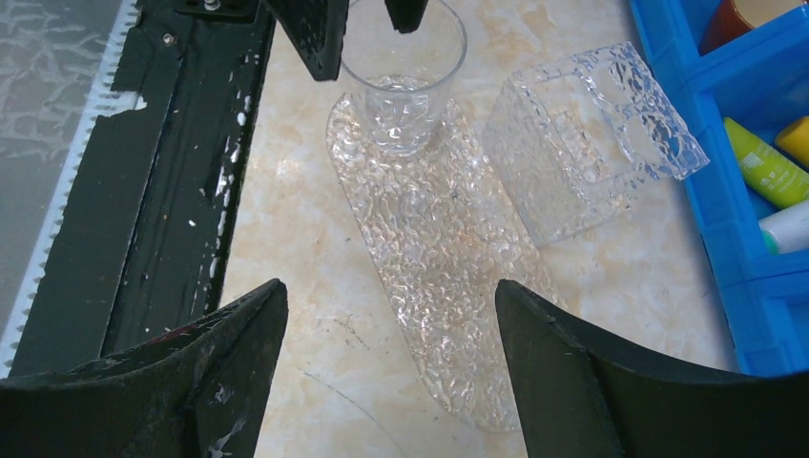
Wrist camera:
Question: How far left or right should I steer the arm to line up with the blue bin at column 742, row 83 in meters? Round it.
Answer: right 0.25

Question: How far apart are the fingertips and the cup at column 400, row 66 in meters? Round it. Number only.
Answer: 0.25

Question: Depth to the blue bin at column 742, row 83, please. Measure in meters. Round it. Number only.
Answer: 0.29

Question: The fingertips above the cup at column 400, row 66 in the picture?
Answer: no

